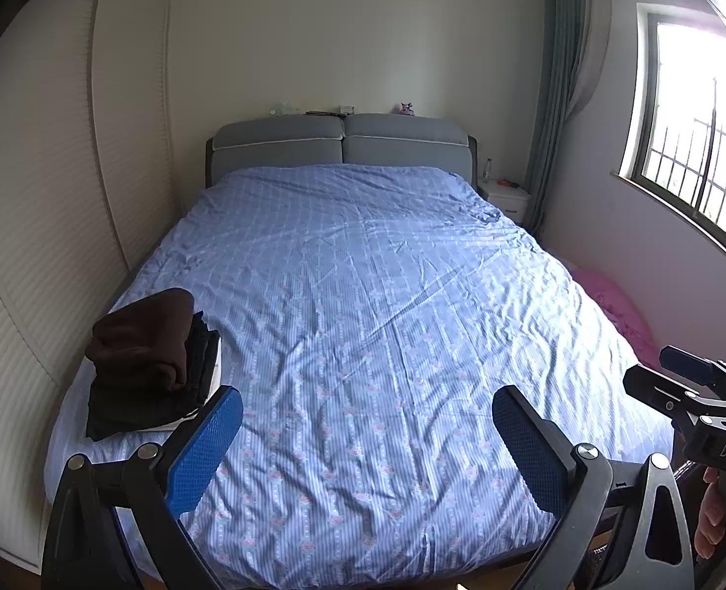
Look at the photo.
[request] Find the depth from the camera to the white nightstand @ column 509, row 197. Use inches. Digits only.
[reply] 84.8
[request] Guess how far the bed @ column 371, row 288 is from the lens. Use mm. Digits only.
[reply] 878
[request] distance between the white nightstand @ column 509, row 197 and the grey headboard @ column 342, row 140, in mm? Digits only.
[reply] 1385
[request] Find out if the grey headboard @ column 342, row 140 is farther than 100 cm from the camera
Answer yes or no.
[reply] Yes
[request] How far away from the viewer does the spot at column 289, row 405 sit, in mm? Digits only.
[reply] 565
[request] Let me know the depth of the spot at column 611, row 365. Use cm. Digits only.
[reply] 63.5
